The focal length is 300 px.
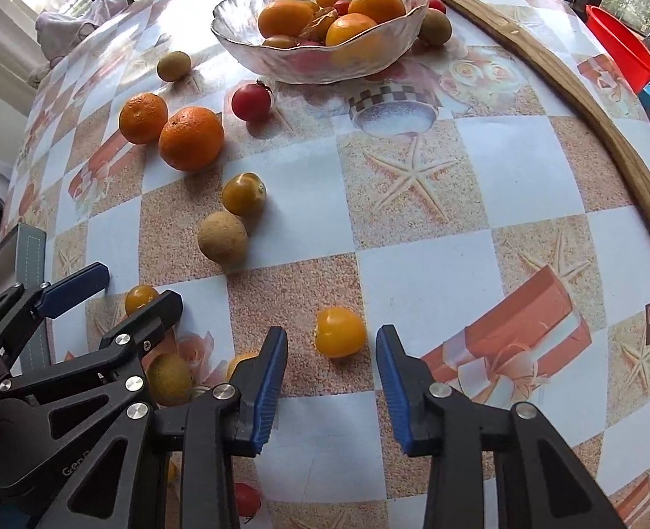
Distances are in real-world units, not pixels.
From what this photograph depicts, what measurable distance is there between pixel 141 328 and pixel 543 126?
0.24 meters

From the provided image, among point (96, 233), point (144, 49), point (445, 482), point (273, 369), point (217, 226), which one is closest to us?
point (445, 482)

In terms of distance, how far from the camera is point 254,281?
5.57 inches

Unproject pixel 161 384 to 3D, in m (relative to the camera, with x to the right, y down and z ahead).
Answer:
(-0.080, 0.058, 0.120)

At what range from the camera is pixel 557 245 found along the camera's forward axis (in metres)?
0.12

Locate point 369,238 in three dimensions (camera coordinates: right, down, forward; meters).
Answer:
(0.020, -0.012, 0.134)

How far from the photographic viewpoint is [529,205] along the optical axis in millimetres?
121

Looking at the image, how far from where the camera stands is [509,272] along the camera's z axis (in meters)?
0.12

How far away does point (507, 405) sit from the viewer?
109 millimetres

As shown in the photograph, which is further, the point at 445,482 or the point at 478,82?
the point at 478,82

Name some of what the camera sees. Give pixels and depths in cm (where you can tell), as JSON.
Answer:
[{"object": "red funnel", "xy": [623, 44]}, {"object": "glass bowl", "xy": [241, 22]}, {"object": "curved wooden strip", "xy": [579, 90]}, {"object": "yellow fruit", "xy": [340, 332], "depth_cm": 11.5}, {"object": "green-brown fruit", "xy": [434, 27], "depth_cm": 12.8}]

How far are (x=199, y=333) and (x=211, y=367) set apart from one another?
1.9 cm

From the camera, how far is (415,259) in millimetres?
129

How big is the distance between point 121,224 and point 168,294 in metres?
0.08

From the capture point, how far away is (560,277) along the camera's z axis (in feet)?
0.37

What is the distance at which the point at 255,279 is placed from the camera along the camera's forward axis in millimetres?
142

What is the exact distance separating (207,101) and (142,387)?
6.97 inches

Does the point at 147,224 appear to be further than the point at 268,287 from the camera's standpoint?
Yes
